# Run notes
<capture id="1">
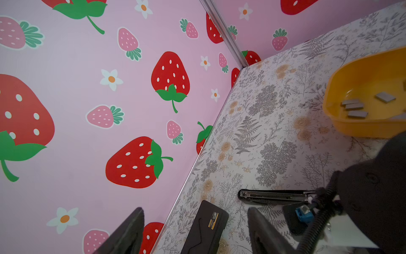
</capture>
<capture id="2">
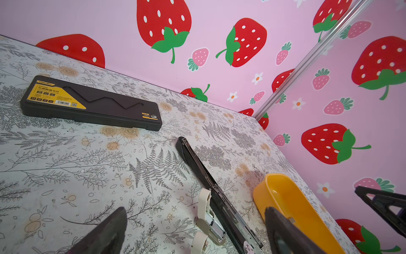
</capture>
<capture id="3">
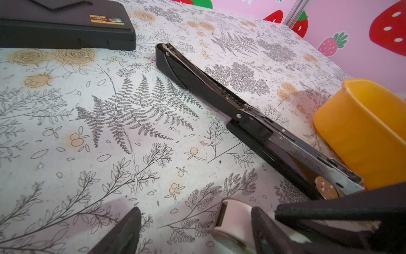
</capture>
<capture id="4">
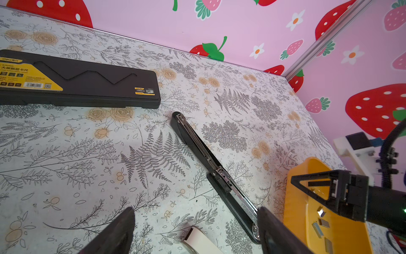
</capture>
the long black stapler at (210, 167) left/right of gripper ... Right.
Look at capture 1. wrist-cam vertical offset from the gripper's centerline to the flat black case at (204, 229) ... 29.1 cm down.
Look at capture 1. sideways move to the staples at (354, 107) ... 34.9 cm right.
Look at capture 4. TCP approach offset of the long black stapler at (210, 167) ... 15.7 cm.
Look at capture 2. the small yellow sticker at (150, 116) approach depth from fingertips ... 29.0 cm.
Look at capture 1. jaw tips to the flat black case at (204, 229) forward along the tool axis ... 16.8 cm.
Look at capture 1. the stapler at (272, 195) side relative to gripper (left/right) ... Right.
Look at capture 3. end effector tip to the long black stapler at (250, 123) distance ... 11.4 cm.
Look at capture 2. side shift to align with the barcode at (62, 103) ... 25.1 cm left.
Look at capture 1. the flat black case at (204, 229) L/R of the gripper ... Right.
